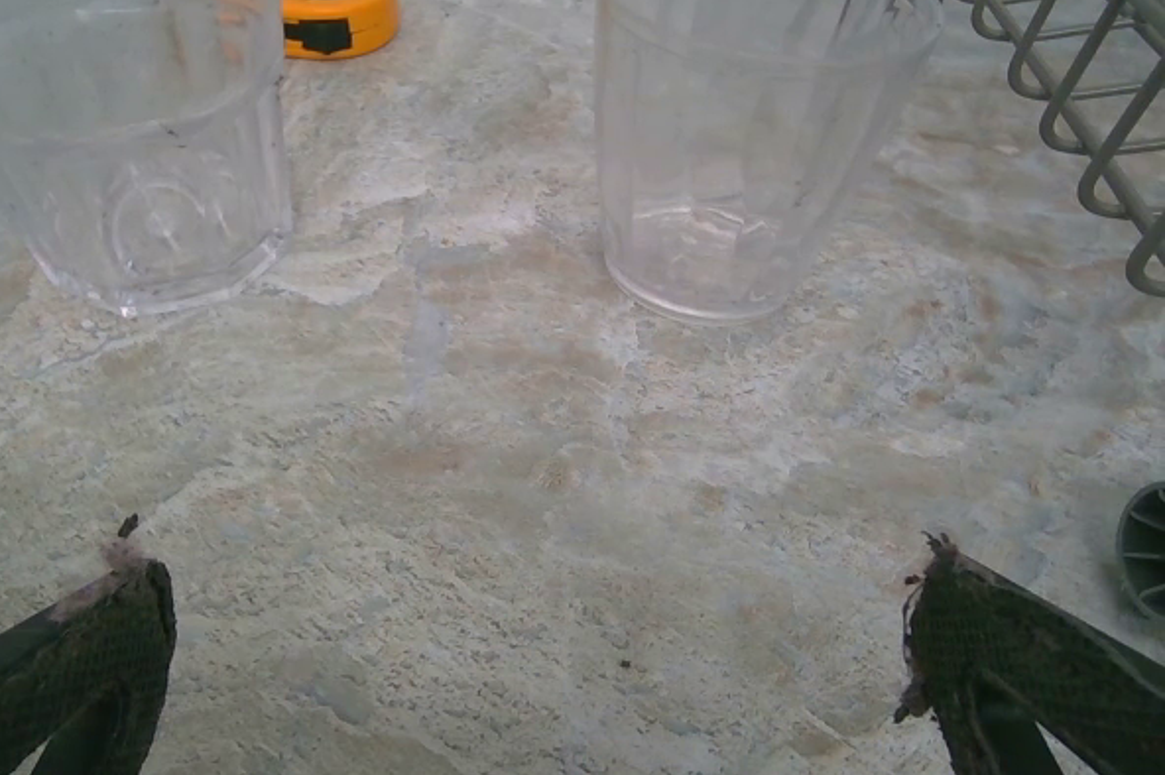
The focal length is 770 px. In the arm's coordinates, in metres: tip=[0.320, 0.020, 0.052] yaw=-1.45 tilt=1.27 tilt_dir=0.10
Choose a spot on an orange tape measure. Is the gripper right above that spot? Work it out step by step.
Orange tape measure: pixel (335, 4)
Spot straight below the gripper: (525, 735)
Error right in the image ≈ -0.074 m
Error up in the image ≈ 0.245 m
Image right, in the arm's axes = (cos(yaw), sin(yaw)) = (cos(-1.45), sin(-1.45)) = (0.121, -0.993)
Image up, in the arm's axes = (-sin(yaw), cos(yaw)) = (0.993, 0.121)
Move = error right × image right + error up × image up = -0.074 × (0.121, -0.993) + 0.245 × (0.993, 0.121) = (0.234, 0.103) m
New position = tip + move = (0.320, 0.020) + (0.234, 0.103) = (0.554, 0.123) m
Length of the move = √(0.234² + 0.103²) = 0.256 m
Lined up (within 0.02 m)? 0.256 ≥ 0.02, so no
